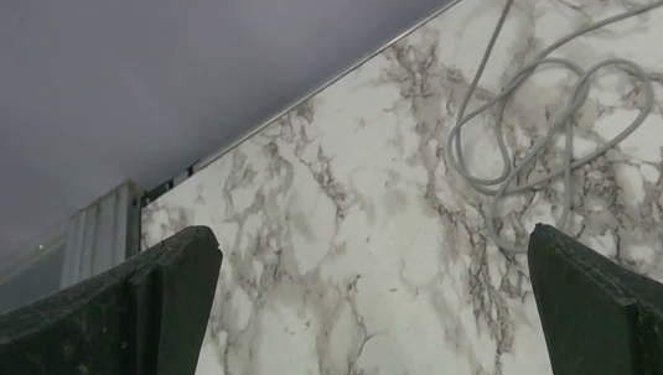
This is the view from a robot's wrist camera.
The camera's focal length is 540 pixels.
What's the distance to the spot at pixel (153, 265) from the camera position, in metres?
Its depth is about 0.116 metres.
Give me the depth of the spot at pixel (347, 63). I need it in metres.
Somewhere near 0.653 metres.
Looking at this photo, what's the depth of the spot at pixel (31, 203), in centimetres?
Around 68.9 centimetres.
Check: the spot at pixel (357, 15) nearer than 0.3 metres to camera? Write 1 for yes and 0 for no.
0
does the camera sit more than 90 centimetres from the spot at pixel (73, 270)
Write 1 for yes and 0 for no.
0
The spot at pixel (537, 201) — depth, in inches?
15.0 inches from the camera.
